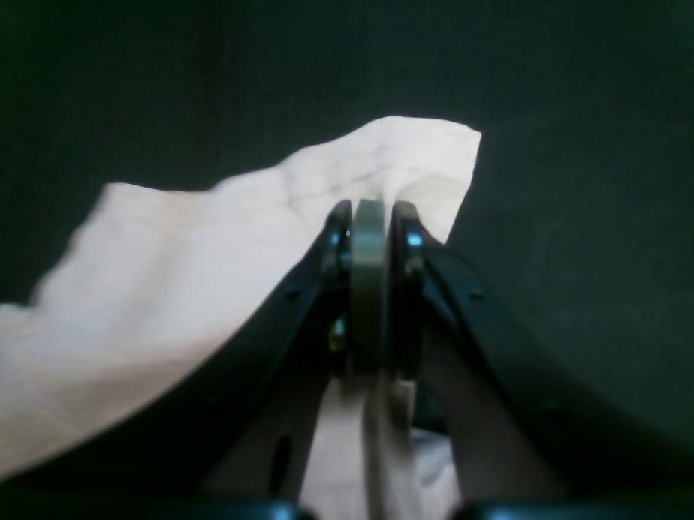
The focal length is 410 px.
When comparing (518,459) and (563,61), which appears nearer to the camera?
(518,459)

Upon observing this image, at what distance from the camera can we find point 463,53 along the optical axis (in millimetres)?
197

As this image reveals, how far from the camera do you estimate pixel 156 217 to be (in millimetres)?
181

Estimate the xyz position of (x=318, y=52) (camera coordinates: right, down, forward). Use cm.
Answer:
(-1.3, -9.6, 19.3)

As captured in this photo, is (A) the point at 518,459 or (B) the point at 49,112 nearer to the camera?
(A) the point at 518,459

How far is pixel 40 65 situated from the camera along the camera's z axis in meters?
0.19

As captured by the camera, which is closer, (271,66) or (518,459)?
(518,459)

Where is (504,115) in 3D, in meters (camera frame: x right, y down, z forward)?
(0.078, -0.072, 0.198)

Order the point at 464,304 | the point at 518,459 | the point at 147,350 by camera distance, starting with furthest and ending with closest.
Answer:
the point at 147,350 → the point at 464,304 → the point at 518,459

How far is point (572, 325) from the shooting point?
20.2 cm

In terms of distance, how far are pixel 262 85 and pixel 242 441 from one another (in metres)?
0.17

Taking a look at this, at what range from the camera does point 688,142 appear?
0.669 ft

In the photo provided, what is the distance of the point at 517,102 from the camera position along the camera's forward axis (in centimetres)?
19.9

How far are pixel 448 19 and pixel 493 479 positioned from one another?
20.3cm

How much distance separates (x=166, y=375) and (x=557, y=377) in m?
0.14

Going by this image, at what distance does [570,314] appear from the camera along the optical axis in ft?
0.66

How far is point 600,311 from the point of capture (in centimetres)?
20.3

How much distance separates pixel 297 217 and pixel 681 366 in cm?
21.7

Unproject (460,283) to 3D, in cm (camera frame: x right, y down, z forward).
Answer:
(2.3, 0.5, 8.2)

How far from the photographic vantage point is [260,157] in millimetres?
192

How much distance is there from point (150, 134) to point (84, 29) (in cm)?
5.2

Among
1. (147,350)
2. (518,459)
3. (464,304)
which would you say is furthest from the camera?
(147,350)

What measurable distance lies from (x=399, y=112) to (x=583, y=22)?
0.11m
